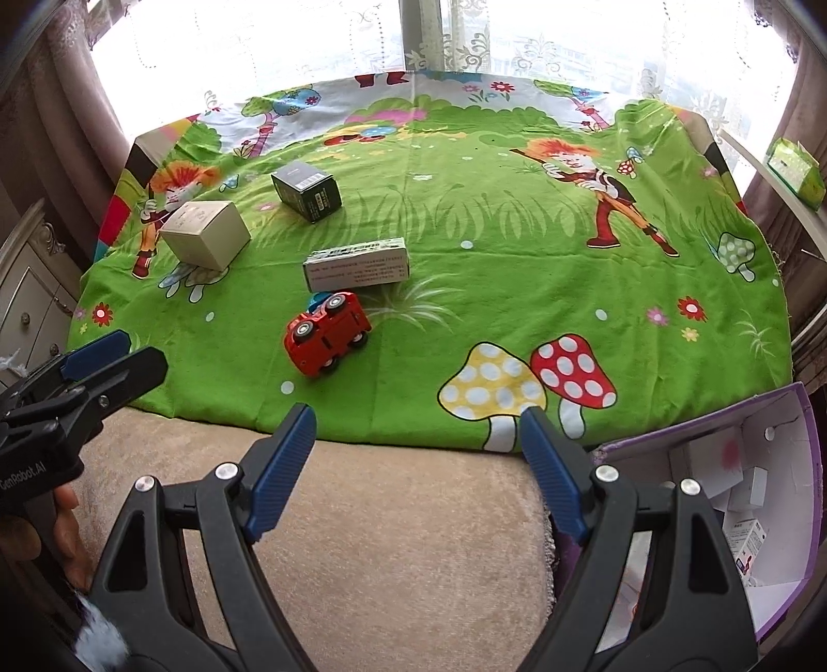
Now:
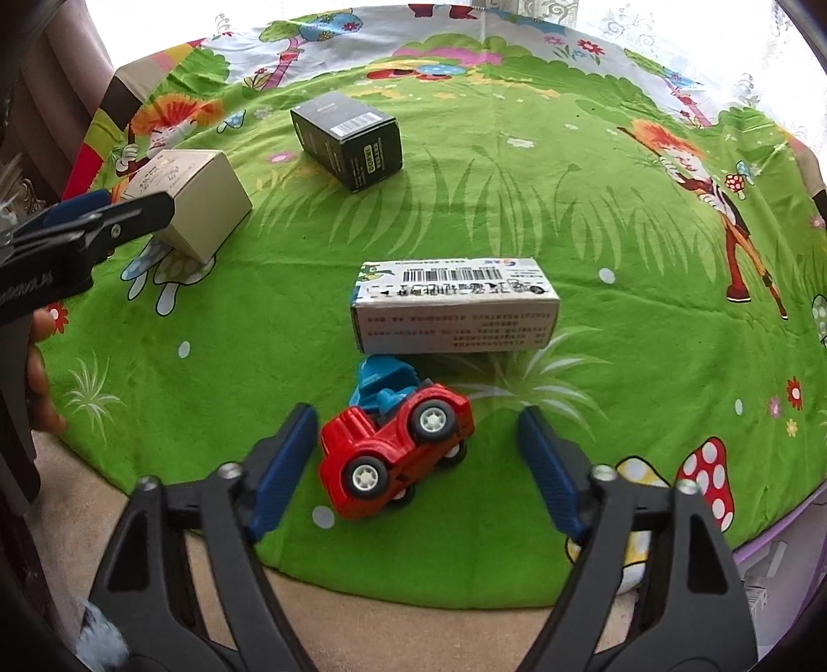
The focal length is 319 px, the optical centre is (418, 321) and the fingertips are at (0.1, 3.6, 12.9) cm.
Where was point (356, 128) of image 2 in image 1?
[309, 183]
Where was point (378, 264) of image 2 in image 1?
[319, 251]
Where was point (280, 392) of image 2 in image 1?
[266, 326]
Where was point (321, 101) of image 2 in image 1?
[290, 167]
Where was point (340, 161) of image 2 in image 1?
[302, 204]
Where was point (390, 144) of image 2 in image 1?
[331, 191]
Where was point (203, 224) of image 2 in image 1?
[221, 246]
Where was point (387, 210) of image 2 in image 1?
[331, 230]
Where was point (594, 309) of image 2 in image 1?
[454, 263]
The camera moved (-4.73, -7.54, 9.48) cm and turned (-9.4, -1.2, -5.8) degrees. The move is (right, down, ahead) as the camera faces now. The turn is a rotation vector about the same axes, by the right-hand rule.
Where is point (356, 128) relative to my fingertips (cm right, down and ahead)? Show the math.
Same point in image 1: (309, 183)
Lens distortion: too large to triangulate
Estimated depth ≈ 15.2 cm
Right of the camera ≈ -3.5 cm
Down from the camera ≈ -10.7 cm
From the fingertips = (right, down, depth) − fingertips = (-3.5, -10.7, 15.2) − (0.1, 3.6, 12.9) = (-3.6, -14.3, 2.3) cm
Between the fingers? no
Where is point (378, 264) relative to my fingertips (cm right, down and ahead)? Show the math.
Same point in image 1: (319, 251)
Lens distortion: too large to triangulate
Estimated depth ≈ 12.7 cm
Right of the camera = (x − centre x) × depth / focal length = (378 − 418) × 12.7 / 319 = -1.6 cm
Down from the camera = (y − centre y) × depth / focal length = (264 − 321) × 12.7 / 319 = -2.3 cm
From the fingertips = (right, down, depth) − fingertips = (-1.6, -2.3, 12.7) − (0.1, 3.6, 12.9) = (-1.7, -5.9, -0.2) cm
Between the fingers? no
